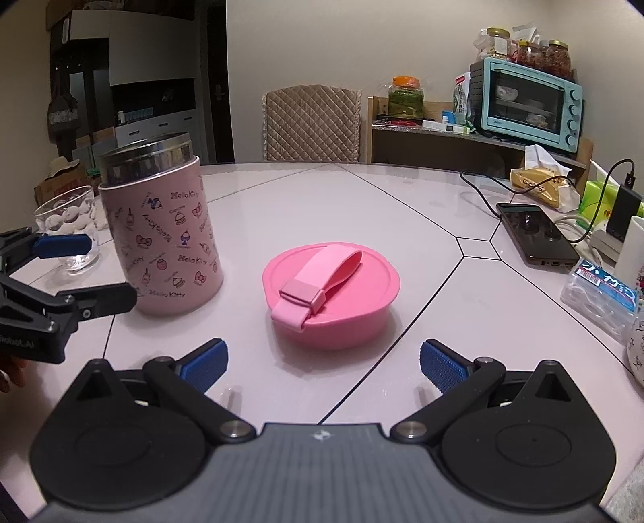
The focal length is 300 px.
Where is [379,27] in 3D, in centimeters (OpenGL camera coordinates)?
(23.8, 105.9, -97.1)

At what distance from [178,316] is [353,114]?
1156 mm

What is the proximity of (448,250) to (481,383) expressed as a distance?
0.245m

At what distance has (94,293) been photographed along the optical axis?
131mm

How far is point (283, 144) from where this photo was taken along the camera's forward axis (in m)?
1.216

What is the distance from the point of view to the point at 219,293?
0.241 meters

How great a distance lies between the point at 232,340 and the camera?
19.5 cm

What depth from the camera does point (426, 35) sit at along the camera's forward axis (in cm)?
94.2

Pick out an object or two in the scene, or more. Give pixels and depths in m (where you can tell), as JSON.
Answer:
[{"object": "plastic packet", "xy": [604, 296]}, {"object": "cable", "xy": [583, 237]}, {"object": "teal oven", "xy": [527, 101], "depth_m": 0.792}, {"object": "chair", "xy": [312, 125], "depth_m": 1.163}]

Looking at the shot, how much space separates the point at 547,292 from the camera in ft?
0.745

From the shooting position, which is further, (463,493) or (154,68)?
(154,68)

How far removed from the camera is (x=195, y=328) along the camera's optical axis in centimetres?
20.5

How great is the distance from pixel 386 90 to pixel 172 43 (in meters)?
2.338

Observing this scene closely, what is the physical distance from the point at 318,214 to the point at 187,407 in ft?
1.083

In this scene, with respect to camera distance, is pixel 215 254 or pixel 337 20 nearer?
pixel 215 254

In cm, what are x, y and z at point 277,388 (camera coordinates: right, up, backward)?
(-2.7, -6.8, -16.4)

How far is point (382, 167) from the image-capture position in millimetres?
594

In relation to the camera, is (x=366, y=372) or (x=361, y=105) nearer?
(x=366, y=372)
